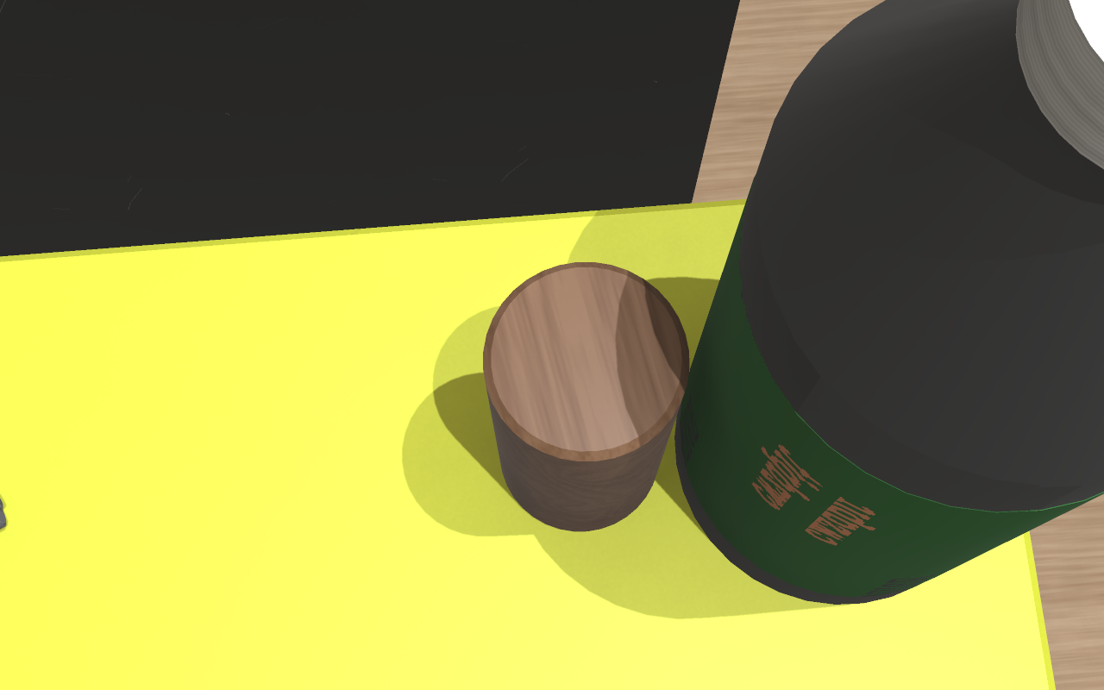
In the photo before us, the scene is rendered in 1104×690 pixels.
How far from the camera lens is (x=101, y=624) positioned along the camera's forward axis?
301mm

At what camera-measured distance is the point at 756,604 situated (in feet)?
0.99

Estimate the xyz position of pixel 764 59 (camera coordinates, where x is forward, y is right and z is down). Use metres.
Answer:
(1.284, 0.181, -0.242)

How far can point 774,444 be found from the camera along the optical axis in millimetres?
214

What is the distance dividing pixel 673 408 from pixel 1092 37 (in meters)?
0.12

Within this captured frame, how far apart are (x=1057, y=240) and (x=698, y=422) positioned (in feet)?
0.40

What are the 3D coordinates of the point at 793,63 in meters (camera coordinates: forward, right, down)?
(1.283, 0.205, -0.239)

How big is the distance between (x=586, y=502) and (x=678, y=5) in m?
0.45

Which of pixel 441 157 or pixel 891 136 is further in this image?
pixel 441 157

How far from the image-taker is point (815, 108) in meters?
0.18

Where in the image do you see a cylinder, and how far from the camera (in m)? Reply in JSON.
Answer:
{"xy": [584, 392], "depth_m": 0.236}

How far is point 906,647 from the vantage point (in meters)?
0.30

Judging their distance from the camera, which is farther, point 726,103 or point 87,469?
point 726,103

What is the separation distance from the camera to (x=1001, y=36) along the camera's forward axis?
0.15 m

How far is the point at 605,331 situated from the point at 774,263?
0.06 meters

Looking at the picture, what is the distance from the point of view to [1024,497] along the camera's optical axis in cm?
18.1

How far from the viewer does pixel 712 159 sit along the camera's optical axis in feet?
4.13

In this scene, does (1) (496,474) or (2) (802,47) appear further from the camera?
(2) (802,47)
